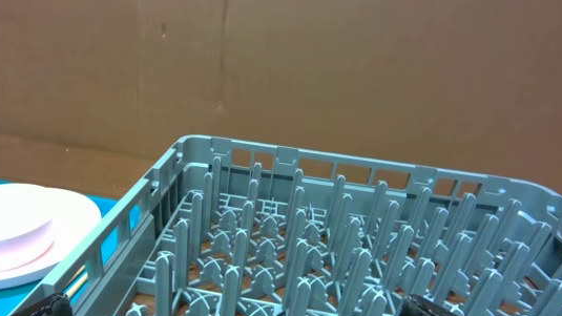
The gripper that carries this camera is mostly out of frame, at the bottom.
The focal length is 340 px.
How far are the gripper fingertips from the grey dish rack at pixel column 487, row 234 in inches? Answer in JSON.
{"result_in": 16.3}

